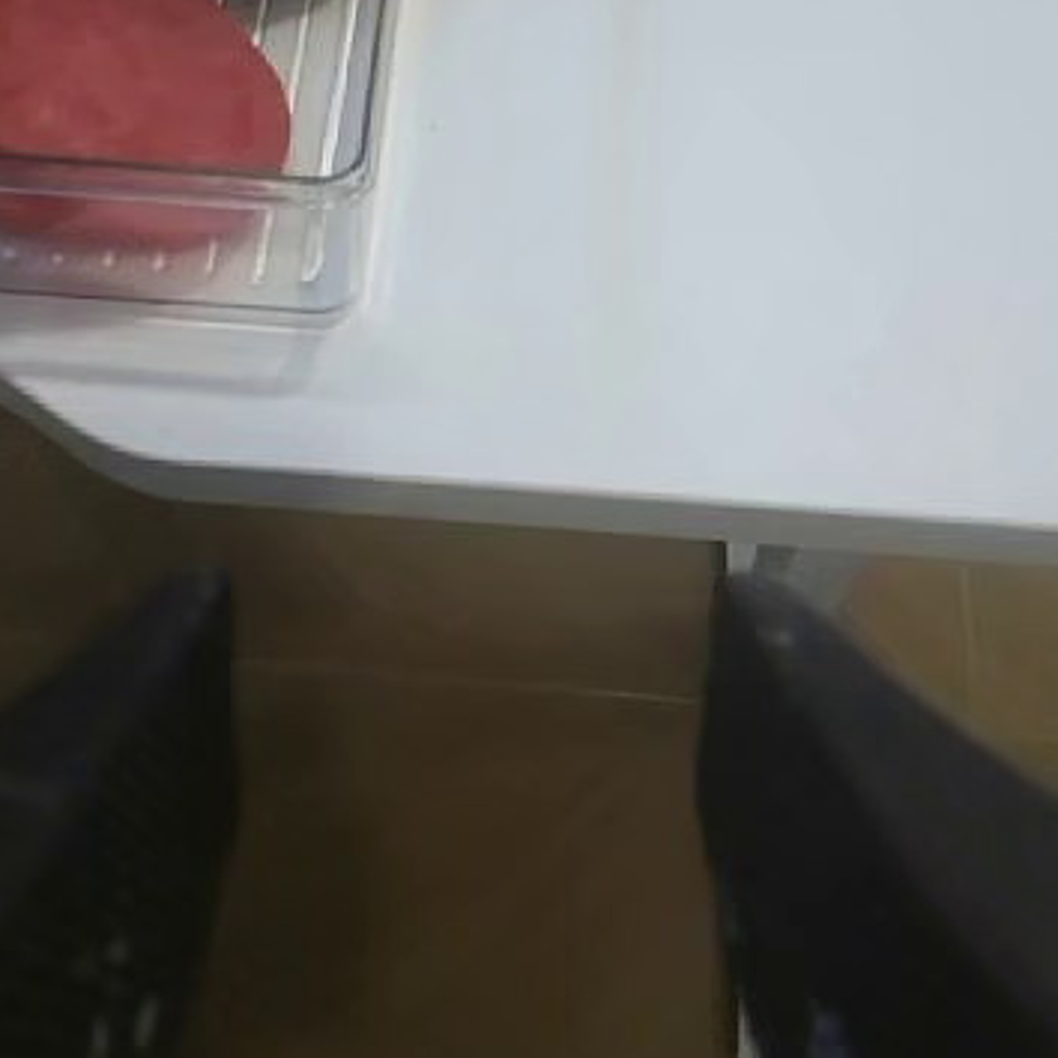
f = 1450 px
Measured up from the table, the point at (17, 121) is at 4 centimeters.
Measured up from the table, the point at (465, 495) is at 0 centimeters.
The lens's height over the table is 27 centimeters.
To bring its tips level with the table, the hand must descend 15 centimeters.
